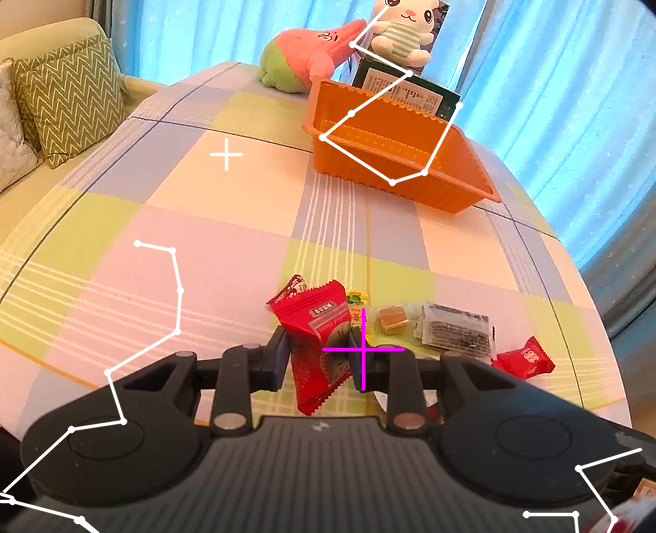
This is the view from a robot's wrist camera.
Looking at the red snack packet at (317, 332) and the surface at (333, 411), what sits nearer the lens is the red snack packet at (317, 332).
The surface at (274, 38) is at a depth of 49.9 cm.
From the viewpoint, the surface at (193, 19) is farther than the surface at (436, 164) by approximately 30.1 cm.
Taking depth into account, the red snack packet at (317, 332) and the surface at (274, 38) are 61.0 cm apart.
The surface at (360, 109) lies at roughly 45.7 cm from the camera.
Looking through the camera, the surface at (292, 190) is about 32.9 cm away.
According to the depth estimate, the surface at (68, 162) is 70.0 cm from the camera.
